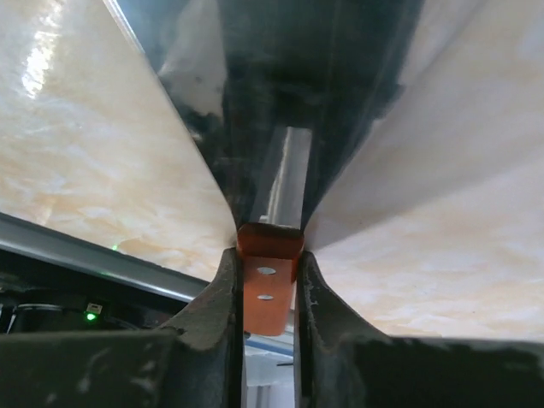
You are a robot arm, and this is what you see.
Which lies at a shorter distance from the camera: the spot at x=402, y=16 or the spot at x=237, y=186?

The spot at x=402, y=16.

Judging by depth only, is the spot at x=511, y=244 nearer to the viewer than the spot at x=63, y=41?

No.

how far away is the spot at x=179, y=98 from the camera in this shot
I need it in millimeters.

Around 85 mm.

Camera-to-spot at x=530, y=228 range, in millimeters?

Around 118 mm.

what is distance of the spot at x=66, y=108 to the camera
I need it in millimeters.

Around 92 mm.

The spot at x=179, y=98 is how far from the spot at x=511, y=244, in millimeters?

Around 121 mm.

